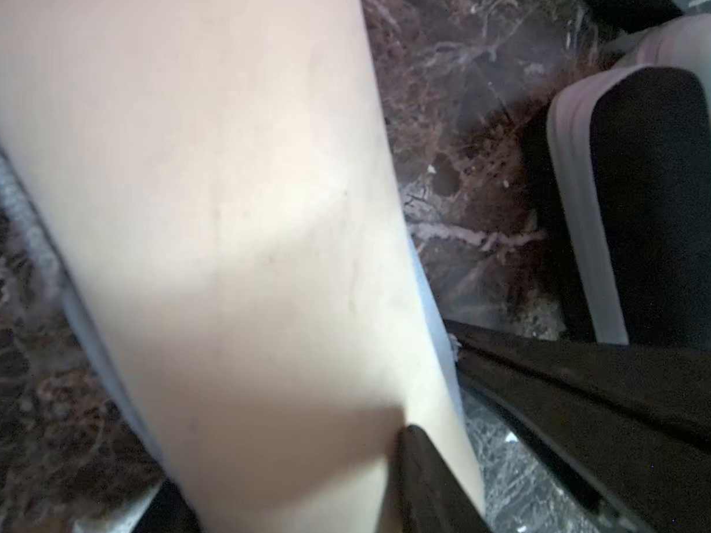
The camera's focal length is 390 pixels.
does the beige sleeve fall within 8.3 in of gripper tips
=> yes
